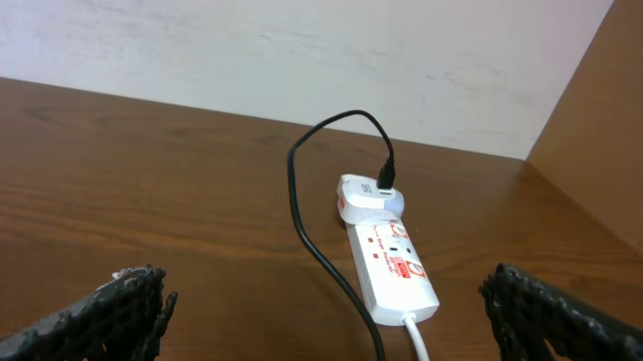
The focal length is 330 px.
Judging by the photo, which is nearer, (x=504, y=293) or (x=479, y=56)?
(x=504, y=293)

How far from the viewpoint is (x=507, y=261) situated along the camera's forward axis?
0.380 metres

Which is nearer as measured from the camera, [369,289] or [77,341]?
[77,341]

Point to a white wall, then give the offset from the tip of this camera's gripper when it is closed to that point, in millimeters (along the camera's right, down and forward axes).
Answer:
(300, 50), offset (-29, -250, 449)

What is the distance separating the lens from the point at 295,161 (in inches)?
19.27

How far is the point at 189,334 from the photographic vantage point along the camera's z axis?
0.777ft

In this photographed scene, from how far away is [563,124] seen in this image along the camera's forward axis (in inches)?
24.01

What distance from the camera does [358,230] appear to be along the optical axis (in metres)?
0.340

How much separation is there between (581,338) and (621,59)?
2.191 ft

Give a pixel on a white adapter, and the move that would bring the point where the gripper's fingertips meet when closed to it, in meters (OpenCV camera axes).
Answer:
[364,197], offset (0.049, -0.015, 0.255)

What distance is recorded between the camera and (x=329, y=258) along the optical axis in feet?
1.080

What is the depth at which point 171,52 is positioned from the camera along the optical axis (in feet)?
1.741

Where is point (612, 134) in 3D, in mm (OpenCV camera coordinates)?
(471, -71, 517)

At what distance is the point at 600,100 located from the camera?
1.778 ft

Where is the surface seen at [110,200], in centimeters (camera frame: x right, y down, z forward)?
(-22.1, 2.2, 34.3)

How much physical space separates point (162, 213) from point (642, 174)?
648mm

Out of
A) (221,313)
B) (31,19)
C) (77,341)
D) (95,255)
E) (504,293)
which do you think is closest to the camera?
(77,341)

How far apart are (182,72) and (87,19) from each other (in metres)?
0.150

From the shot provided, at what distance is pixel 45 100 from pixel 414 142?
0.634 m
